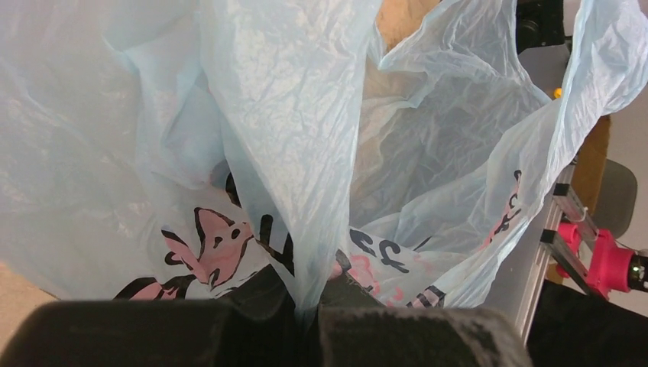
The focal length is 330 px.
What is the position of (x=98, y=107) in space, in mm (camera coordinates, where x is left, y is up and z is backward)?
(162, 55, -227)

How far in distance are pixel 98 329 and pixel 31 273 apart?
25.3 cm

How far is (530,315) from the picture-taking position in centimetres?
70.0

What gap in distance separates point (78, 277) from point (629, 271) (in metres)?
1.098

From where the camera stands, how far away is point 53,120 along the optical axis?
8.47 inches

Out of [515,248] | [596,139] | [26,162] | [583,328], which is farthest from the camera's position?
[596,139]

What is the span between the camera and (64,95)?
0.218m

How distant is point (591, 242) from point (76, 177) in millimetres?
1087

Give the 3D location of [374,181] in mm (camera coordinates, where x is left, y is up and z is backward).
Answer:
(-45, 5, -330)

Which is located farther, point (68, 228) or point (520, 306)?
point (520, 306)

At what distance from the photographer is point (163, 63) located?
236mm

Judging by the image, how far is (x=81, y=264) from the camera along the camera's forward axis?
225 mm

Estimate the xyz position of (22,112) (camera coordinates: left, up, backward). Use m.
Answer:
(0.193, 0.046, -0.205)

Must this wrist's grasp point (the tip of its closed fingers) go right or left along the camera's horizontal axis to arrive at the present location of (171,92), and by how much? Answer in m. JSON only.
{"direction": "left", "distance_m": 0.106}

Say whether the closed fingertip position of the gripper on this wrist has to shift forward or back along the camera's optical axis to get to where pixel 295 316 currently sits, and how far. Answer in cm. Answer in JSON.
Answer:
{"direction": "back", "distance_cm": 6.5}

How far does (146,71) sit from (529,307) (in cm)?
79.9

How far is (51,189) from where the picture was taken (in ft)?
0.707

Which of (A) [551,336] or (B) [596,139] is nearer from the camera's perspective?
(A) [551,336]

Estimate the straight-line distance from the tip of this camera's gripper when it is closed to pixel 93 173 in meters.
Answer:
0.180

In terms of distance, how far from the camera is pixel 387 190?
1.074ft

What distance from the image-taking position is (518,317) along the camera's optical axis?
66.3 cm

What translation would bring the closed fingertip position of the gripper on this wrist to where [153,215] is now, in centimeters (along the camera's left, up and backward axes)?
(12.3, 0.2, -9.4)

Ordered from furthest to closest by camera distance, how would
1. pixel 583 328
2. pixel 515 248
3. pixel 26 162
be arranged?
pixel 583 328 > pixel 515 248 > pixel 26 162

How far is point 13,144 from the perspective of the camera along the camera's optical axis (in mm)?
202

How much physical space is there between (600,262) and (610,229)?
0.480 m

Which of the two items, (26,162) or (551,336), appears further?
(551,336)

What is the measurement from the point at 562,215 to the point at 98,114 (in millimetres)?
909
